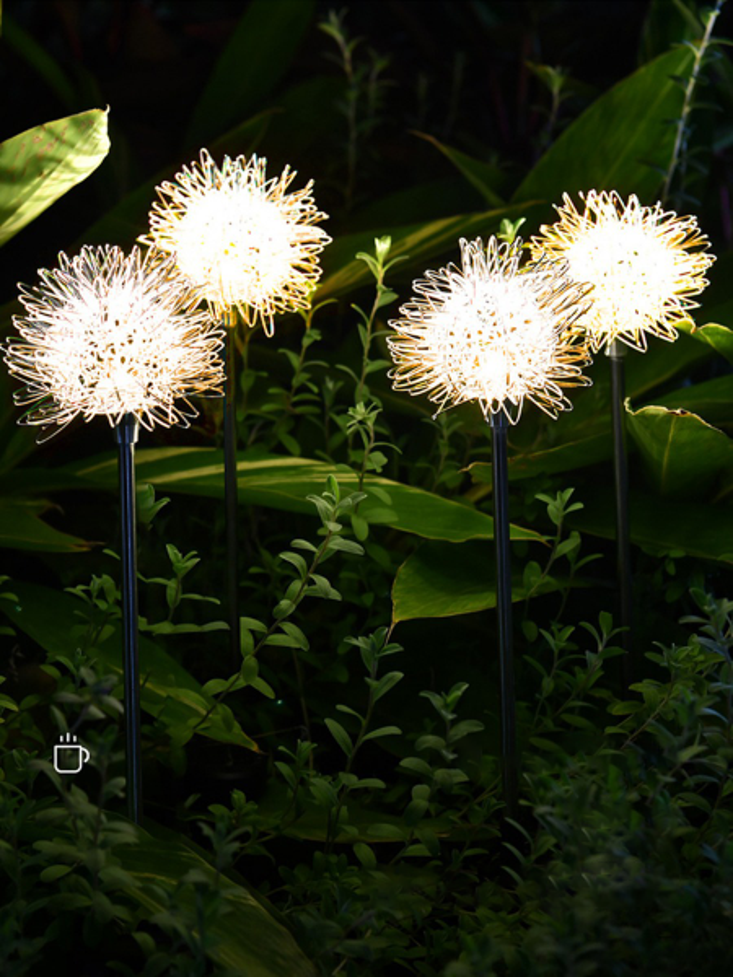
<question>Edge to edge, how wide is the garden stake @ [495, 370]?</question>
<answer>0.15 m</answer>
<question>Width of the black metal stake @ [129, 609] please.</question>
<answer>0.01 m</answer>
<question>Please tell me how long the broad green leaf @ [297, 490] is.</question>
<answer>0.43 m</answer>
